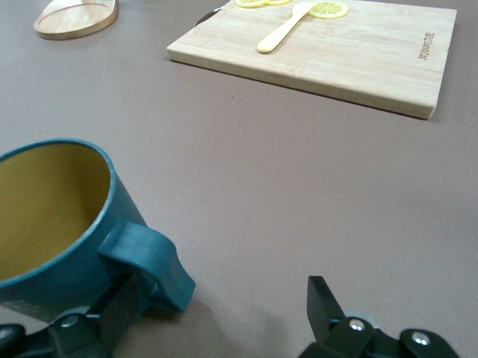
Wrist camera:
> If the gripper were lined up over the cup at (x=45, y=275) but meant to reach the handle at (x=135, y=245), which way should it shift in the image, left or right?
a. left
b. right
b. right
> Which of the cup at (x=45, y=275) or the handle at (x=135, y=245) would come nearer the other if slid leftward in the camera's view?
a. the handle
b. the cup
a. the handle
